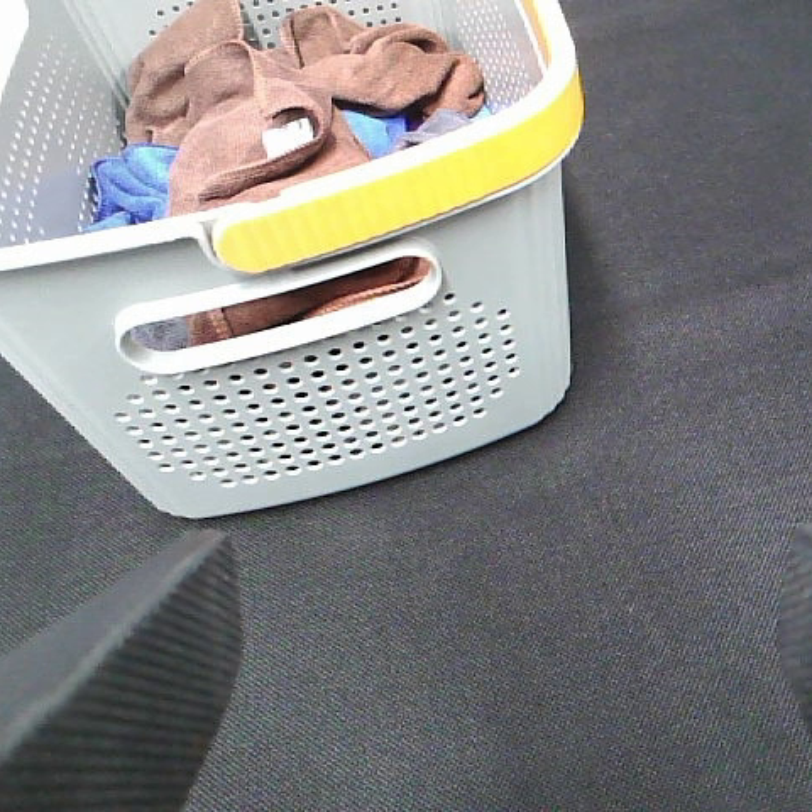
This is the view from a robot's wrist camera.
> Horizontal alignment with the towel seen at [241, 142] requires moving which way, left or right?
Easy: left.
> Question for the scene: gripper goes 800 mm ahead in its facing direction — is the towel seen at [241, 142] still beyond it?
No.
